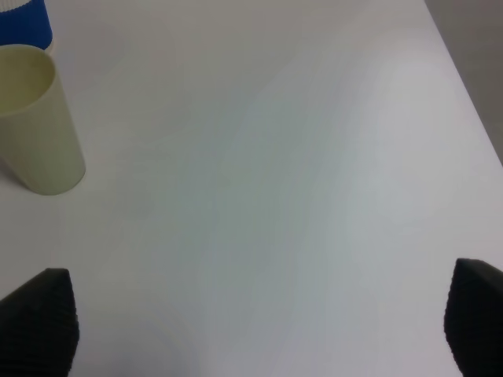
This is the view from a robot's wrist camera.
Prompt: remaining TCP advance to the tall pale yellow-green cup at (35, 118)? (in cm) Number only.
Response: 21.7

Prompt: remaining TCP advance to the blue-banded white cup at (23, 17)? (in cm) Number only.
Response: 36.0

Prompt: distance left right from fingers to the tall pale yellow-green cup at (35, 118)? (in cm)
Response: left by 14.7

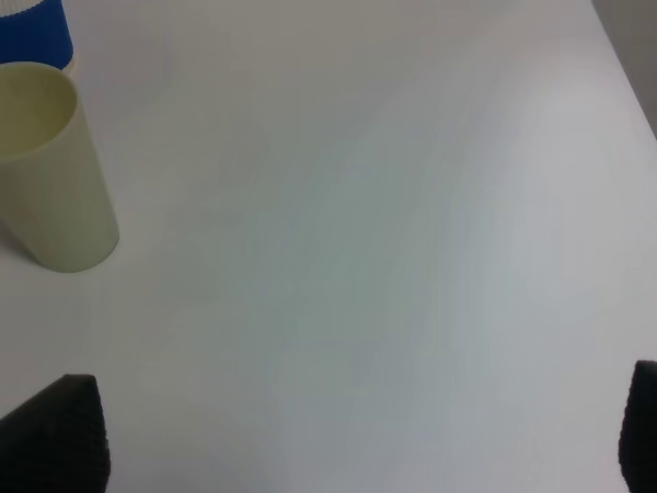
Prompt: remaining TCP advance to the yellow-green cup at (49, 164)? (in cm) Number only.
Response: 21.7

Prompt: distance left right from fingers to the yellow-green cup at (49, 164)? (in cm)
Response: left by 14.7

